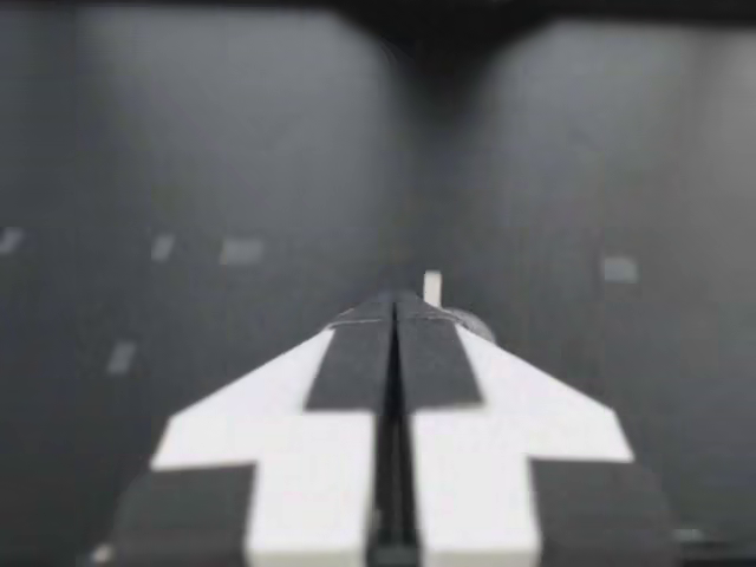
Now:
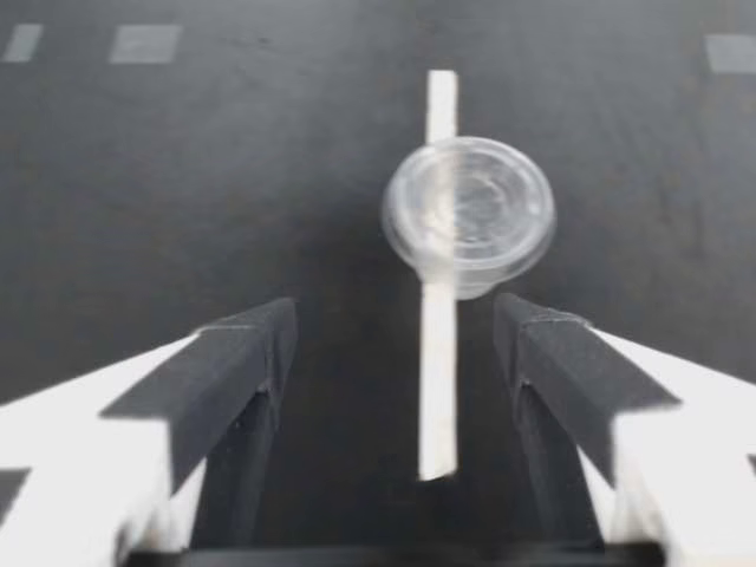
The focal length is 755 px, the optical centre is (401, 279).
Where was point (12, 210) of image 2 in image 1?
[155, 349]
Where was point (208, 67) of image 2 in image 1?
[282, 266]
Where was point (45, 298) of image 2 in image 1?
[176, 403]
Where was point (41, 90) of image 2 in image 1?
[174, 277]
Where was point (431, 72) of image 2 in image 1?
[424, 274]
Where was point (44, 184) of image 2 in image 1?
[176, 334]
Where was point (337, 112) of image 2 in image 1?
[363, 297]
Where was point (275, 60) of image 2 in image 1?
[325, 264]
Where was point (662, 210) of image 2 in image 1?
[568, 362]
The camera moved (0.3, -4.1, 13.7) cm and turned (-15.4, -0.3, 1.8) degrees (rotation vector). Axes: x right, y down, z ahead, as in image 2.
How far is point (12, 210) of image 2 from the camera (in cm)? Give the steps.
Same point in image 1: (155, 349)
Lens distortion: small
Corrected for the turn = (155, 349) rotated by (15.4, 0.3, -1.8) degrees = (156, 152)
Disparity in x = 156 - 12 = 144 px
Pixels from centre = 156 - 401 = -245 px
Depth = (focal length × move right - pixels from centre × move ahead) / disparity = (755 × 0.3 - (-245) × 13.7) / 144 = (226.5 - (-3356.5)) / 144 = 3583 / 144 = 24.9 cm
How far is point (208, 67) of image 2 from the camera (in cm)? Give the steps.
Same point in image 1: (282, 266)
Lens distortion: small
Corrected for the turn = (282, 266) rotated by (15.4, 0.3, -1.8) degrees = (278, 61)
Disparity in x = 278 - 208 = 70 px
Pixels from centre = 278 - 401 = -123 px
Depth = (focal length × move right - pixels from centre × move ahead) / disparity = (755 × 0.3 - (-123) × 13.7) / 70 = (226.5 - (-1685.1)) / 70 = 1911.6 / 70 = 27.3 cm
